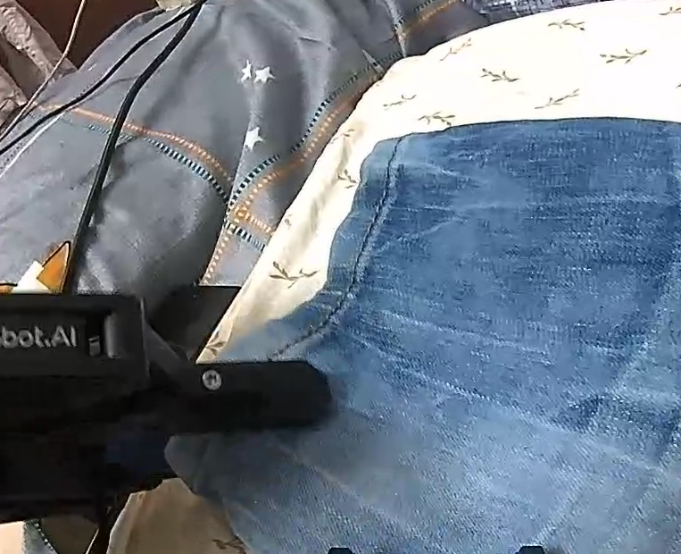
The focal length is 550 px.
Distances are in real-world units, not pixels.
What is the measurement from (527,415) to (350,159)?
20.4 cm

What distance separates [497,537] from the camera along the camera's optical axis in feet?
0.361

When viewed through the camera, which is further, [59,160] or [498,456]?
[59,160]

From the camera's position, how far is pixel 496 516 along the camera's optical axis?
11.4cm

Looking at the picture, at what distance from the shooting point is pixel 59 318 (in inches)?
4.00

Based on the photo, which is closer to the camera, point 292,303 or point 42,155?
point 292,303

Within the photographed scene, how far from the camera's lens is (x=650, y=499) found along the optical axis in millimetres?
94

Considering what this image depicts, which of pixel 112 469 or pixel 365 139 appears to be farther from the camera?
pixel 365 139

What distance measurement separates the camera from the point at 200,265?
0.319m

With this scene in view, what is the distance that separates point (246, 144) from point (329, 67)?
3.66 inches

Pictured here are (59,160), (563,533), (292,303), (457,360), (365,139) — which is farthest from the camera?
(59,160)

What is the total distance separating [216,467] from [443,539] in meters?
0.079

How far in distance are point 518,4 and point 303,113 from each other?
20.5cm

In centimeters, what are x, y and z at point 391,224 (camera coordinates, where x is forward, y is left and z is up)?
(18.9, -1.7, 1.8)

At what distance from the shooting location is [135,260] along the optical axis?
30.5 centimetres

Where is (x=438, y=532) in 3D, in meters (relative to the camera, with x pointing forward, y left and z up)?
(0.118, -0.023, -0.060)

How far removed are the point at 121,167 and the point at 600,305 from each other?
30.9cm

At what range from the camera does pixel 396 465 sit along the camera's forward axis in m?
0.137

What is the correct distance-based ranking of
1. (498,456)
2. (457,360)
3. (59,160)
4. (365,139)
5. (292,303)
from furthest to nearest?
(59,160) → (365,139) → (292,303) → (457,360) → (498,456)

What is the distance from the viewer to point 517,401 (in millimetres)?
130

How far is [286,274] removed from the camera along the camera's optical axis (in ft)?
0.782

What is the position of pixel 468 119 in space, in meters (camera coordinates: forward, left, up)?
(0.269, -0.061, 0.083)

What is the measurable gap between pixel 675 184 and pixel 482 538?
10.5cm
